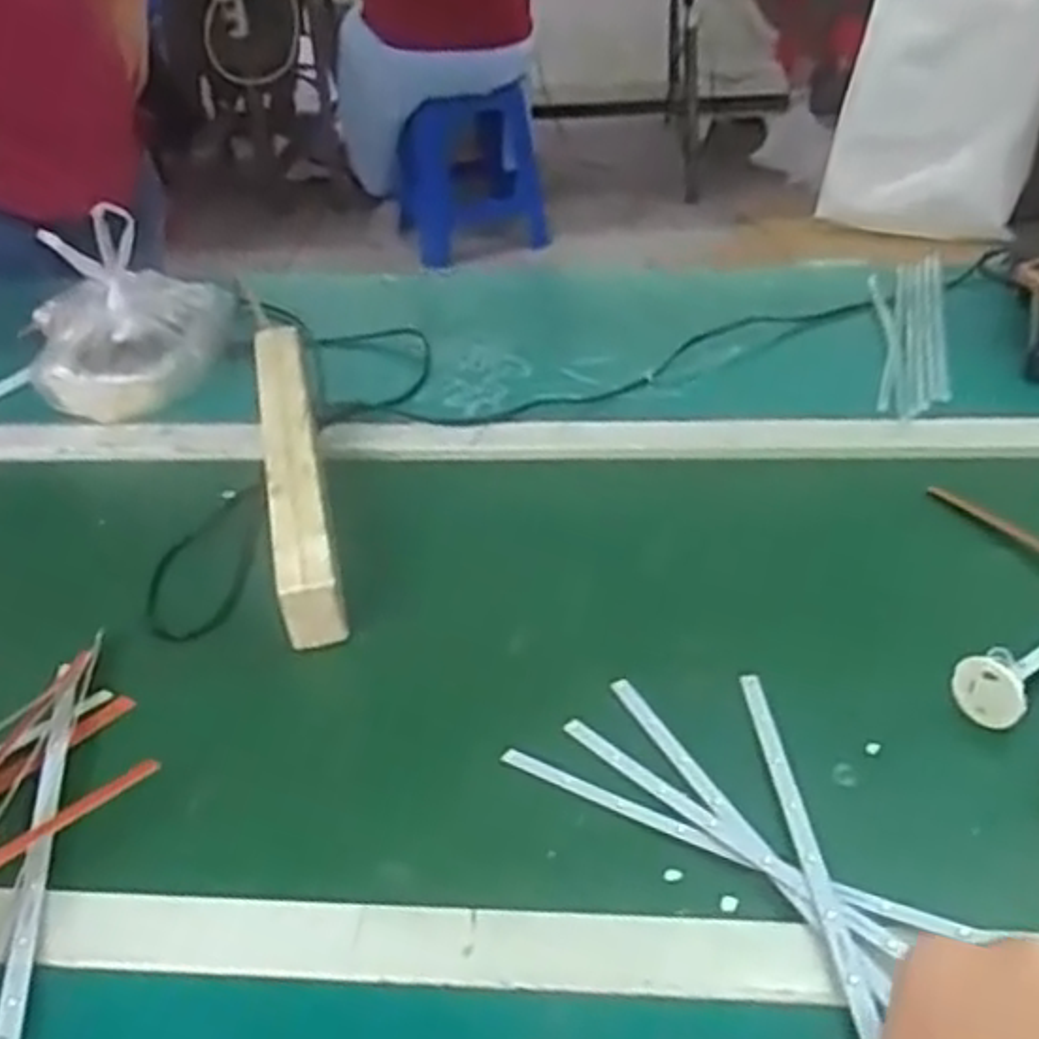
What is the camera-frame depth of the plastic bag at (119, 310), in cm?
93.1
